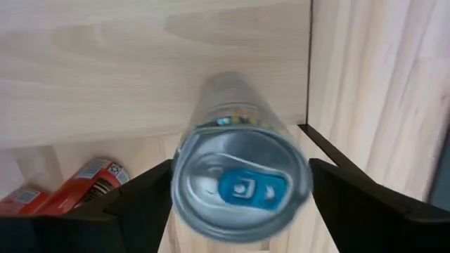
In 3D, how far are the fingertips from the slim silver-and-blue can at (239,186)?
~20 millimeters.
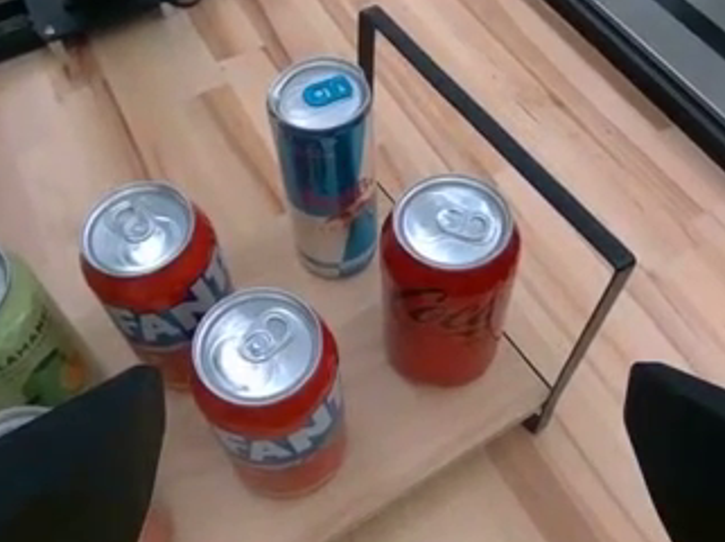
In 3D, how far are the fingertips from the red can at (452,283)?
~221 millimeters.
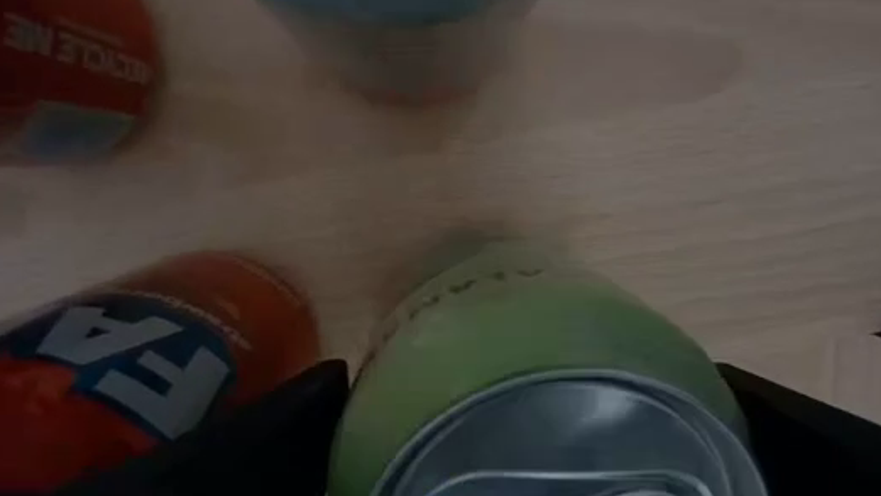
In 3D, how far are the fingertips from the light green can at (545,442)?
~35 millimeters.
